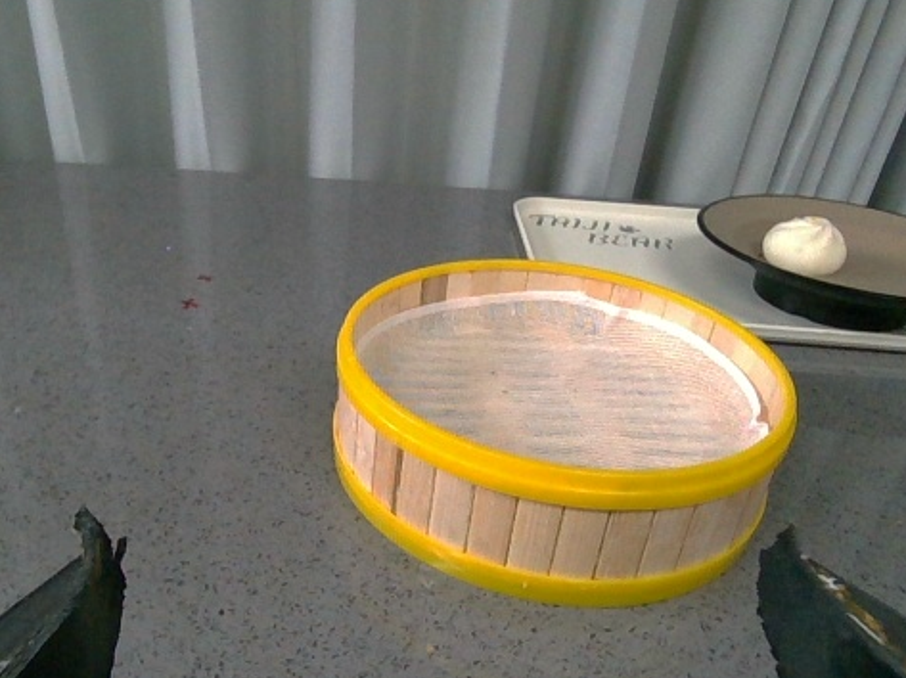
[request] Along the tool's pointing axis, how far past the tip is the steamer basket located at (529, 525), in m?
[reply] 0.160 meters
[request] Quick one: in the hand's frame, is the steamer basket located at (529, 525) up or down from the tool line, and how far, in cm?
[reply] down: 11.9 centimeters
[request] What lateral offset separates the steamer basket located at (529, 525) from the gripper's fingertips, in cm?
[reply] right: 5.6 centimeters
